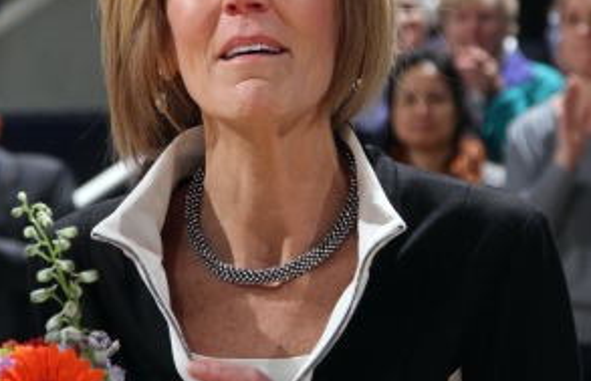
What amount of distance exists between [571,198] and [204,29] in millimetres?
6978

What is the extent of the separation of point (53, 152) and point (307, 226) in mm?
11579

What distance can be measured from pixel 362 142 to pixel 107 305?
0.47m

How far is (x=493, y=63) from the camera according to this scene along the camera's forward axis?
14767 millimetres

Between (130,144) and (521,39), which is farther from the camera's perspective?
(521,39)

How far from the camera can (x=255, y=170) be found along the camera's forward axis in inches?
227

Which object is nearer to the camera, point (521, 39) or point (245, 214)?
point (245, 214)

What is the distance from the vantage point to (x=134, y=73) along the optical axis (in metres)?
5.87

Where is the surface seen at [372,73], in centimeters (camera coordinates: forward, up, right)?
(572, 15, 10)

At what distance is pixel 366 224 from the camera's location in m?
5.60

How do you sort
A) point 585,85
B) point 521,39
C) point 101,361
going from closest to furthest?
point 101,361 < point 585,85 < point 521,39

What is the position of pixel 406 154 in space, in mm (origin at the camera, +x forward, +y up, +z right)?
(12861, 104, 318)

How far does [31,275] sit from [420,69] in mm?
7114

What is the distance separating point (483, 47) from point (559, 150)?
2636 mm

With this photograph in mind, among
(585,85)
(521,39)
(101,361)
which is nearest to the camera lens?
(101,361)

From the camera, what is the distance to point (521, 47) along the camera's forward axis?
17.1 meters

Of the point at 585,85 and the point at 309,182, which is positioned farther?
the point at 585,85

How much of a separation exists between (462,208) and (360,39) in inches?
10.0

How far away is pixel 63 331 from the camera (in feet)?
17.7

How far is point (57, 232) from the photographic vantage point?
5675 millimetres

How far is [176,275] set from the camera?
581 cm

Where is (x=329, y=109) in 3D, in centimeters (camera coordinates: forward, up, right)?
(574, 10, 4)

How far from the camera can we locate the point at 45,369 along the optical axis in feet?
16.9
